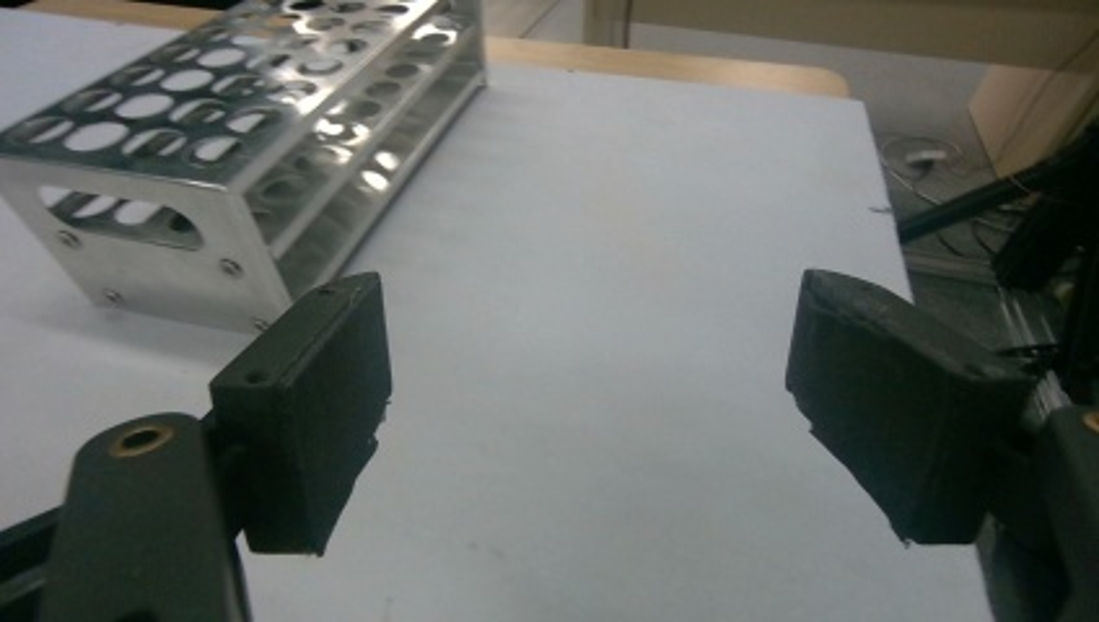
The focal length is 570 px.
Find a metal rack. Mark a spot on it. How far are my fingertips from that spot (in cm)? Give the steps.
Where the fingertips would meet: at (593, 343), depth: about 11.2 cm
Metal rack: at (203, 177), depth: about 18.0 cm
Forward = object depth - fingertip depth = 18.0 - 11.2 = 6.8 cm
Right of the fingertips: about -12.0 cm
Down from the fingertips: about -4.9 cm
Distance = sqrt(forward^2 + right^2 + down^2) = sqrt(6.8^2 + (-12.0)^2 + (-4.9)^2) = 14.6 cm
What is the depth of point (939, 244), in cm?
140.6
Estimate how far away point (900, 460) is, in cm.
7.7
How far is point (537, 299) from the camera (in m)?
0.24
